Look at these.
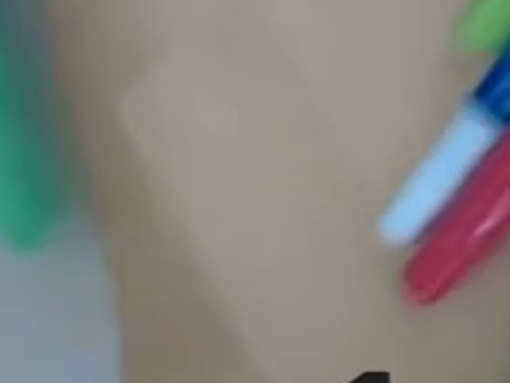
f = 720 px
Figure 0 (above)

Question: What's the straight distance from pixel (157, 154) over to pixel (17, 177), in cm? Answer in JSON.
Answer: {"value_cm": 3.2}

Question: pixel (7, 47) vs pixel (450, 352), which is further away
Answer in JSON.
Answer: {"value": "pixel (7, 47)"}

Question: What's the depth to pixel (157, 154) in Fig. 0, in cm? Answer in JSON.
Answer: {"value_cm": 18.5}

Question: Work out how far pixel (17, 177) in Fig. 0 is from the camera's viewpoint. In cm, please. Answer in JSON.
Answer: {"value_cm": 18.8}

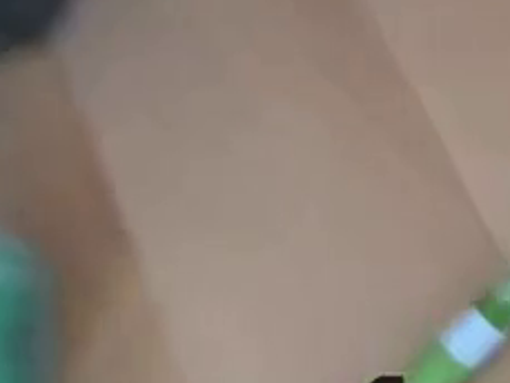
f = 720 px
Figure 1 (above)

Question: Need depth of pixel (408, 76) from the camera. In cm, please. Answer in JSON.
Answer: {"value_cm": 19.4}

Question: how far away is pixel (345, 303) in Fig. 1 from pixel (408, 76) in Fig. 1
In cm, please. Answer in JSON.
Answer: {"value_cm": 6.3}

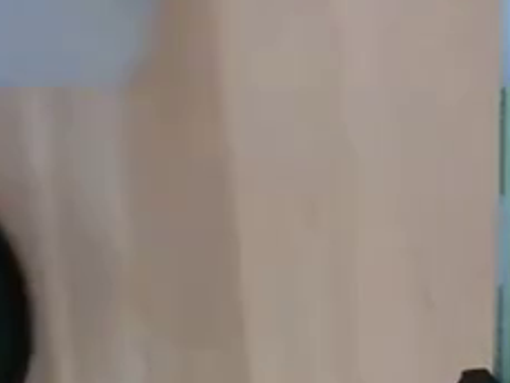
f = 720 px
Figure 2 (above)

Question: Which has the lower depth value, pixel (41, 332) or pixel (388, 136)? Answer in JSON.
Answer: {"value": "pixel (388, 136)"}

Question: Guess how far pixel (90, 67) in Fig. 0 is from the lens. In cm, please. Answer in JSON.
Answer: {"value_cm": 19.4}

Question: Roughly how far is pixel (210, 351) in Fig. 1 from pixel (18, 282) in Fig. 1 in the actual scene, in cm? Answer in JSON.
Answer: {"value_cm": 5.9}

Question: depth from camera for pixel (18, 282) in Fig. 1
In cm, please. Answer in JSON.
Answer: {"value_cm": 22.7}

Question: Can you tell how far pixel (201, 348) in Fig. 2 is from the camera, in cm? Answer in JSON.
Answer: {"value_cm": 30.3}

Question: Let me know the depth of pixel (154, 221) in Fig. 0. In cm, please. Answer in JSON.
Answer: {"value_cm": 18.8}

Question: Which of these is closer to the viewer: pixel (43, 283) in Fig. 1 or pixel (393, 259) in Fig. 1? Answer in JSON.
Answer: {"value": "pixel (393, 259) in Fig. 1"}

